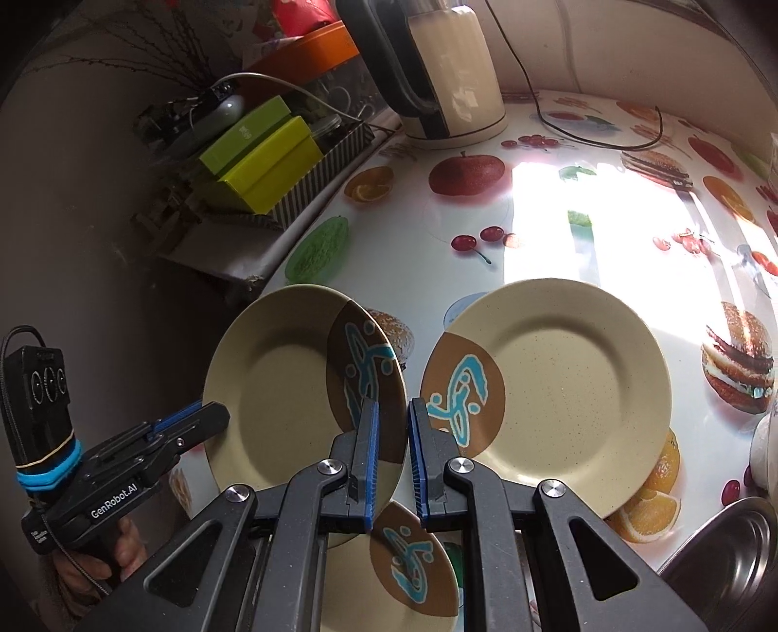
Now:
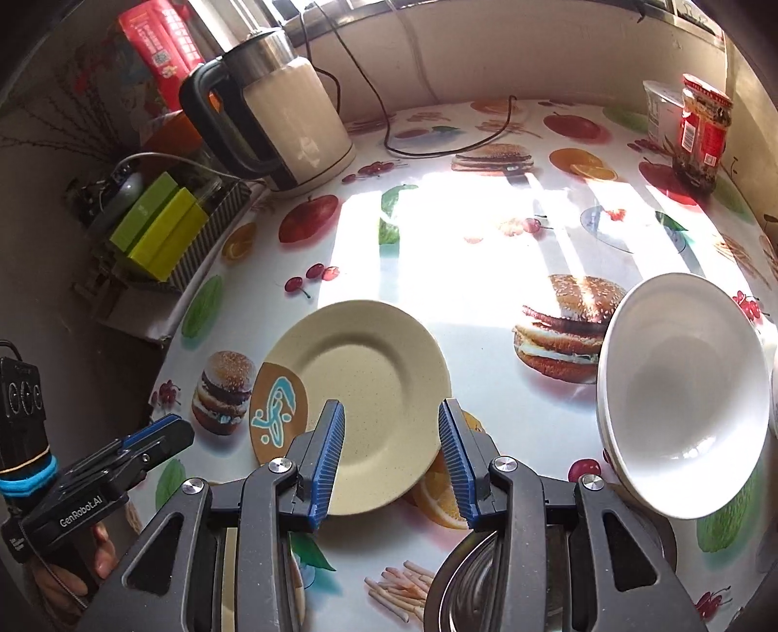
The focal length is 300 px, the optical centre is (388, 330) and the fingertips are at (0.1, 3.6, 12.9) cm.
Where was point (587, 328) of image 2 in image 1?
[746, 360]
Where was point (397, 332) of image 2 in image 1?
[618, 327]
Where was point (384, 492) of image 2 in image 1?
[600, 506]
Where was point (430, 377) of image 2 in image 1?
[652, 383]
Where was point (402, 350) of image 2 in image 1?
[623, 348]
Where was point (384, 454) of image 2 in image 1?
[599, 463]
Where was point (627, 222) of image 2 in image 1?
[765, 266]
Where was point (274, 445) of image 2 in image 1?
[456, 443]
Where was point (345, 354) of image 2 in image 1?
[555, 341]
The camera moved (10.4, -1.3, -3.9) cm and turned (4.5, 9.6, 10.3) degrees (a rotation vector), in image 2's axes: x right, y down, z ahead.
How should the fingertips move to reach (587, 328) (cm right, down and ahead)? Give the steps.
Same point in image 1: (746, 360)
Lens distortion: too large to triangulate
Estimated depth: about 16.9 cm
Right of the camera: about 13.3 cm
Down from the camera: about -0.1 cm
Offset = (right, down, depth) - fingertips = (13.3, -0.1, 16.9) - (0.1, 3.6, 12.9) = (13.2, -3.7, 4.0) cm
Between the fingers? no
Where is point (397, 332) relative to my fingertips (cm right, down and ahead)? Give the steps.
Same point in image 1: (618, 327)
Lens distortion: too large to triangulate
Estimated depth: about 19.9 cm
Right of the camera = (x - centre x) * depth / focal length = (397 - 388) * 19.9 / 300 = 0.6 cm
Down from the camera = (y - centre y) * depth / focal length = (332 - 330) * 19.9 / 300 = 0.1 cm
Offset = (right, down, depth) - fingertips = (0.6, 0.1, 19.9) - (0.1, 3.6, 12.9) = (0.5, -3.5, 7.0) cm
Between the fingers? no
